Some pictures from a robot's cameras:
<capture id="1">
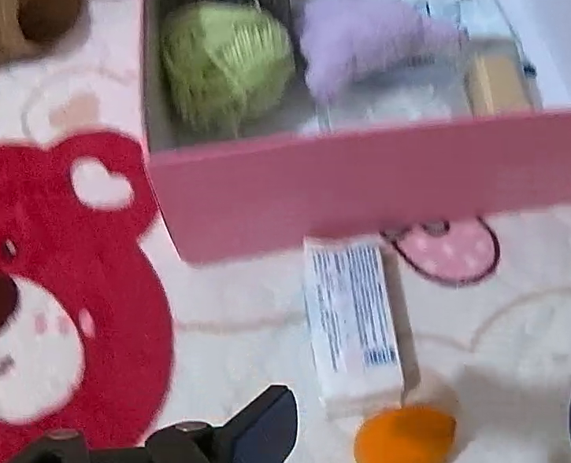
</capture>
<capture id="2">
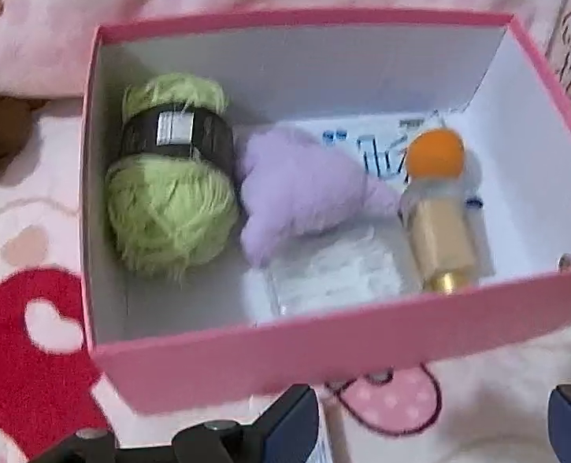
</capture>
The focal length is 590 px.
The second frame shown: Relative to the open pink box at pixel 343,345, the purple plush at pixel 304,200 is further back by 46 mm.
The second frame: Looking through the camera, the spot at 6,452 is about 291 mm away.
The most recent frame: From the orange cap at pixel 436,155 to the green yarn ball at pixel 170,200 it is 171 mm.
